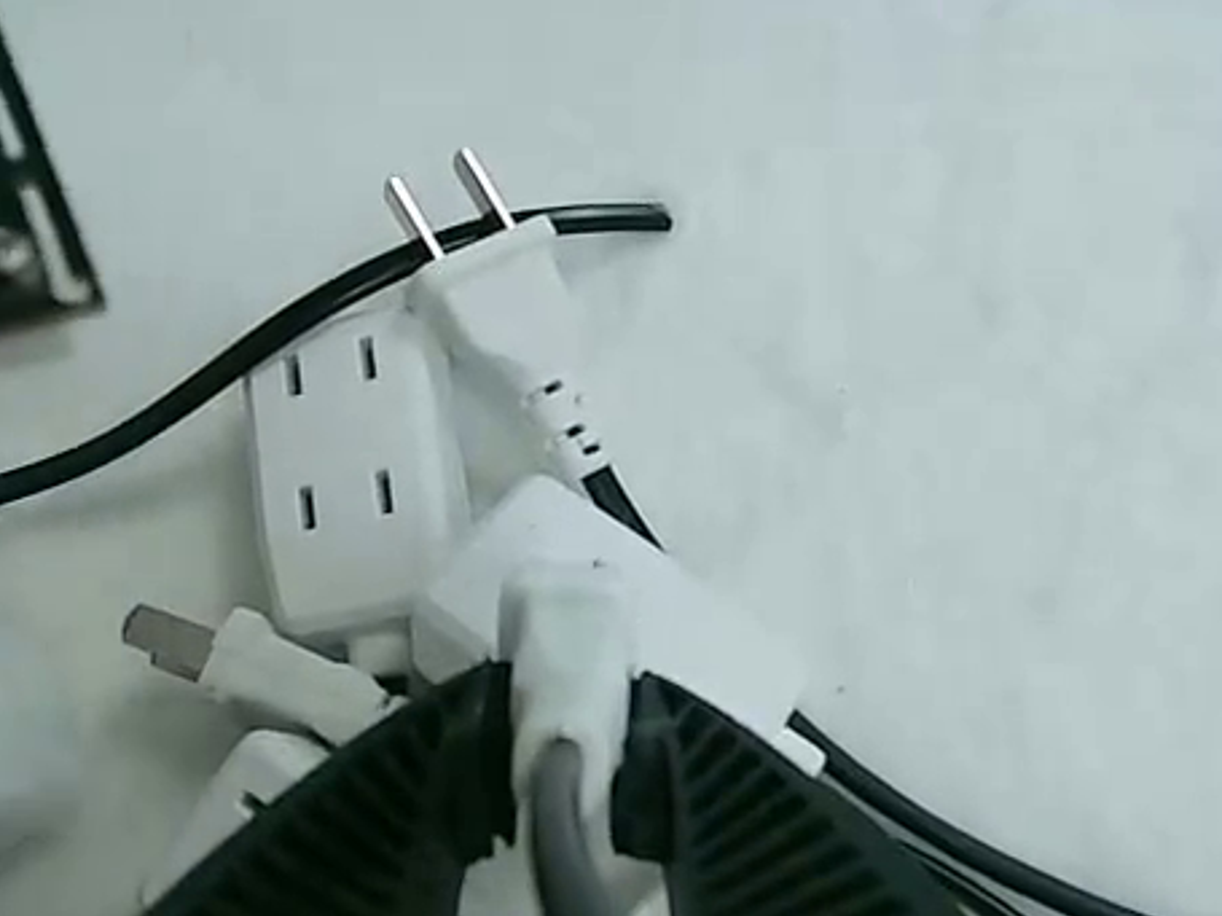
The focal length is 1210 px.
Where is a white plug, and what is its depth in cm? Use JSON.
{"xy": [358, 460], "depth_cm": 18.2}
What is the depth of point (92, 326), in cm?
21.3
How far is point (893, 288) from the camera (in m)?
0.198
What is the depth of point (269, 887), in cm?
9.4
